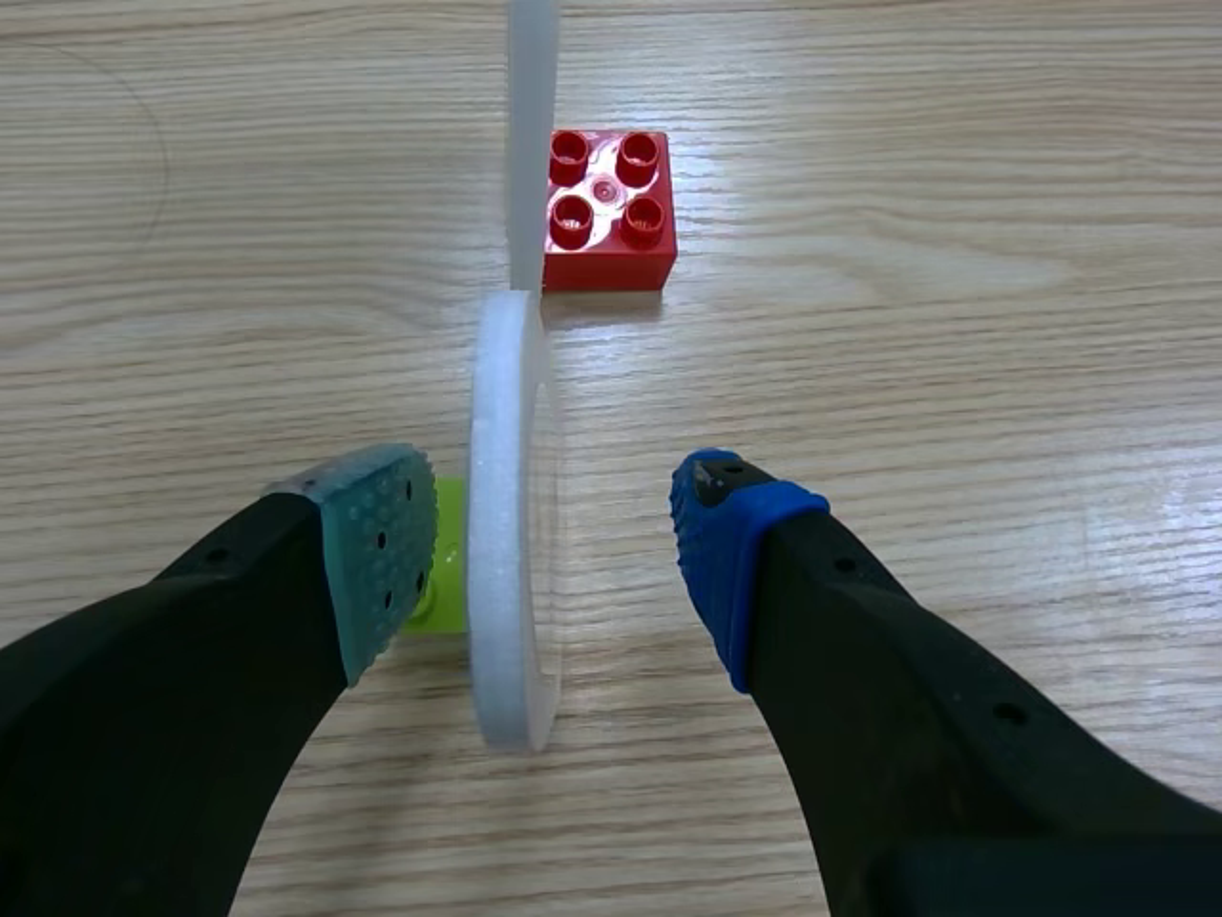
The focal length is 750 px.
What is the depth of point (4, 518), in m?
0.170
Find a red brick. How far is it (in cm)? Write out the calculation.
Location: (611, 235)
Edges: (611, 132), (611, 291)
Apparent size = 291 - 132 = 159 px
Physical size ≈ 3.8 cm
Depth = focal length · physical size / apparent size = 750 · 3.8 / 159 = 17.9 cm
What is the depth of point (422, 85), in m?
0.201
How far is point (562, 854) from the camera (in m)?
0.170
